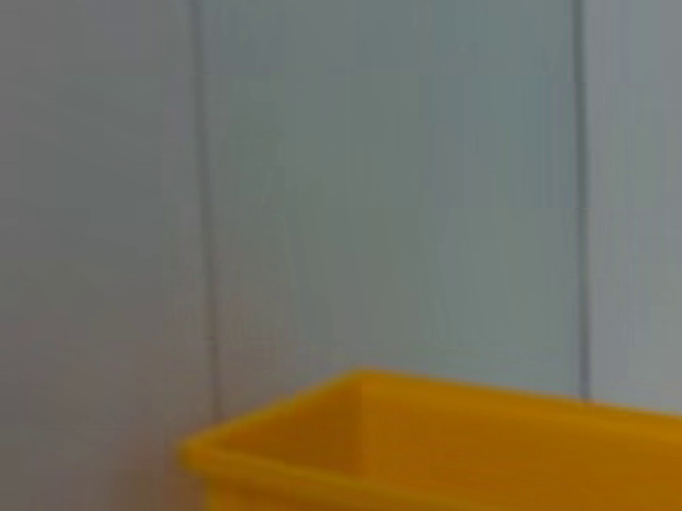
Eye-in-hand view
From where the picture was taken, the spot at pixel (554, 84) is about 86.9 cm away.
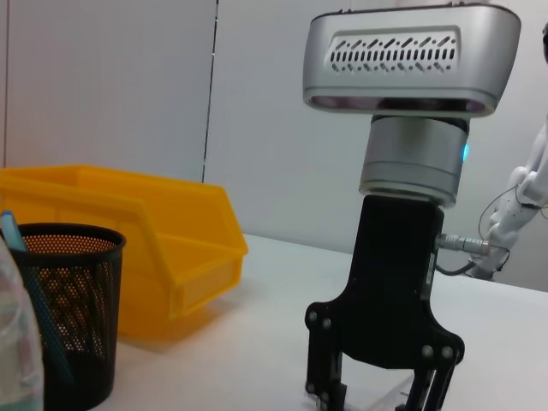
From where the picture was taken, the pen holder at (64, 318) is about 31.3 cm away.
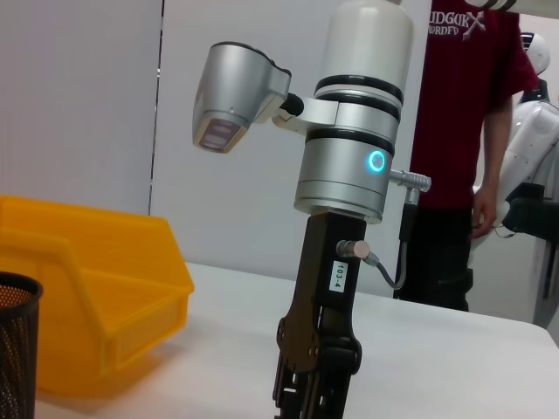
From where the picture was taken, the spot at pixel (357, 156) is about 34.0 cm away.
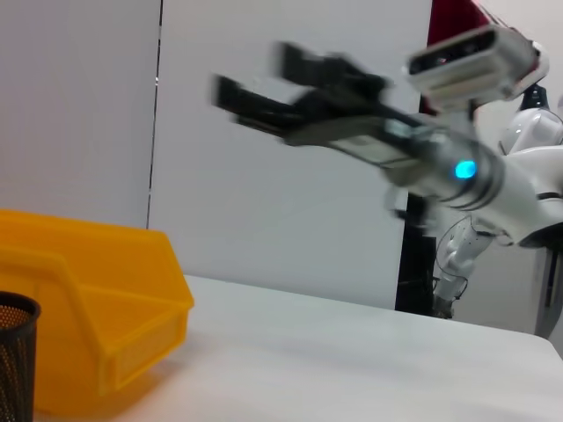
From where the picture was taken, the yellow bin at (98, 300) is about 50.0 cm away.
